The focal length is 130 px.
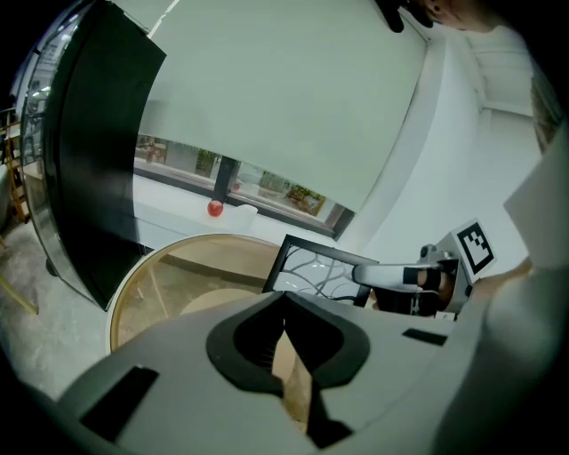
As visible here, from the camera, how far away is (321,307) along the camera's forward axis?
0.073 meters

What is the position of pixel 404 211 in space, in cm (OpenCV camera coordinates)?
(77.4, -10.3, 69.4)

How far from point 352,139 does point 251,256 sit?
82.7 centimetres

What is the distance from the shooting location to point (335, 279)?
0.185m

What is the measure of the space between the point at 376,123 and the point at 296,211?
32.30 inches

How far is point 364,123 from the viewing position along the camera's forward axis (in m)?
0.604

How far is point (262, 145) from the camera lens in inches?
23.94

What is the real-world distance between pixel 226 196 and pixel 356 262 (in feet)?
2.639

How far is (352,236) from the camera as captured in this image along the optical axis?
3.021 ft

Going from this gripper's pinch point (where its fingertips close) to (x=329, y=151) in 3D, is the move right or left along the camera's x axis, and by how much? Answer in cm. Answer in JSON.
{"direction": "right", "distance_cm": 23.8}

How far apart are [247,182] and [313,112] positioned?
59.7cm

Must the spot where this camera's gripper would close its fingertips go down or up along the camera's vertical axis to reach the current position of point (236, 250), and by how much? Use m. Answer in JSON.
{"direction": "down", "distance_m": 0.037}

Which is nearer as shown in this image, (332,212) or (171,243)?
(171,243)

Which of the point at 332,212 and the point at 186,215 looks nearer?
the point at 186,215

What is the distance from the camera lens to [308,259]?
0.215m

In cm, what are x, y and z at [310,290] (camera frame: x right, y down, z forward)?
(4.0, 9.8, 19.5)

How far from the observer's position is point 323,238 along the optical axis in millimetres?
999

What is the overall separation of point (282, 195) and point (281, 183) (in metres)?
0.088

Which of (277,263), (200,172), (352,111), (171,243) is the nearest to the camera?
(277,263)

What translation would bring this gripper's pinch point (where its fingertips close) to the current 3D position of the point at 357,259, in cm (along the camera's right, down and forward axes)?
(9.8, -0.5, 6.9)

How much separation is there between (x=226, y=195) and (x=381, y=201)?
995mm

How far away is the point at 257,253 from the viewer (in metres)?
0.540

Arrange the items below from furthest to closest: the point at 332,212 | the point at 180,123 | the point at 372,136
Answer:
the point at 332,212 → the point at 372,136 → the point at 180,123

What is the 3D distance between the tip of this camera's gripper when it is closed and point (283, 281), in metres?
0.118

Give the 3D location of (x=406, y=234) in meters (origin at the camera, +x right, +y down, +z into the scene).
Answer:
(0.877, 0.052, 0.772)

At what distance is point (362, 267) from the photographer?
0.497 ft

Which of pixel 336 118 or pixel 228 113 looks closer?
pixel 228 113
